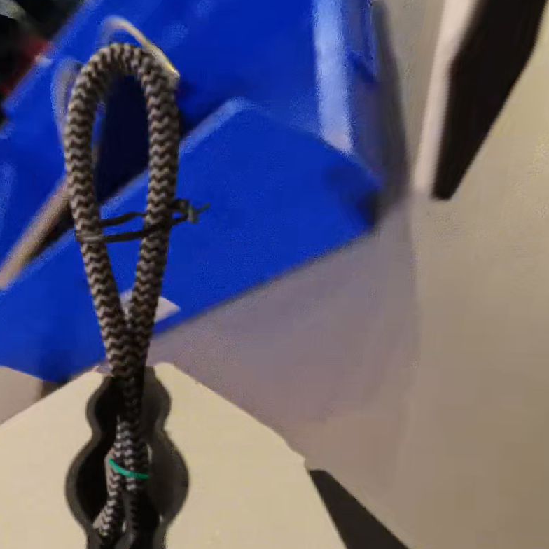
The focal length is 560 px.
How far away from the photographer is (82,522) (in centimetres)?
7.3

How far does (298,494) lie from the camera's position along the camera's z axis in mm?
87

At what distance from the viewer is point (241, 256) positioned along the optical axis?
0.302 m

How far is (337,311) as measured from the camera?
288 millimetres

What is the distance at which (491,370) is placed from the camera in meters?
0.231

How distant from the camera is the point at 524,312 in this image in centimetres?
23.7

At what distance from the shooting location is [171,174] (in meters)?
0.132

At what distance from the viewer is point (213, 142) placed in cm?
23.5

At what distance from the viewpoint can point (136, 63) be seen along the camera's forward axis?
0.129 meters
